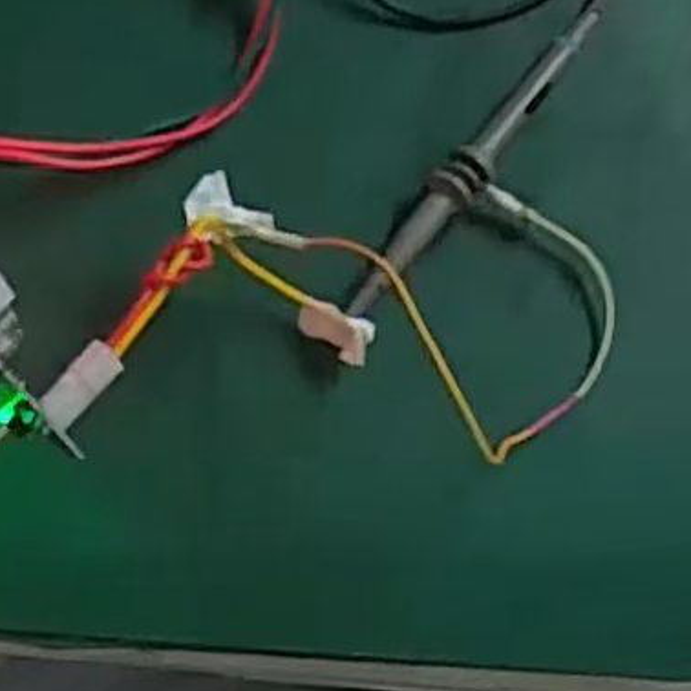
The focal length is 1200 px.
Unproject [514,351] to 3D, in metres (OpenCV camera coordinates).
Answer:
(0.056, 0.003, 0.403)

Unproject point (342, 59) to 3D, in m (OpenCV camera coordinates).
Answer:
(-0.002, -0.093, 0.408)

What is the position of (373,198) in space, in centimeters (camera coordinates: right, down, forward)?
(0.9, -4.8, 40.9)

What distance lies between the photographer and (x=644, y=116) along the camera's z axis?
1.412 feet

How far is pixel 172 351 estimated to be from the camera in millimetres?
377

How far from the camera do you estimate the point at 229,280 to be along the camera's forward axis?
1.232 ft

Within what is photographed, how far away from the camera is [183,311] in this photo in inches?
14.77

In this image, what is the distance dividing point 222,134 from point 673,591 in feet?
0.718

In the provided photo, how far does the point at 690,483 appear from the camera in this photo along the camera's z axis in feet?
1.375

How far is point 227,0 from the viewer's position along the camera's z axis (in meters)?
0.411

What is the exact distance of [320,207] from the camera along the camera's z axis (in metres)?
0.406

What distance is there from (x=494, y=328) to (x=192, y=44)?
137 millimetres

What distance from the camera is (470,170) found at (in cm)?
38.8

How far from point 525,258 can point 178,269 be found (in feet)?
0.417

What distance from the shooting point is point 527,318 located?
0.401 meters
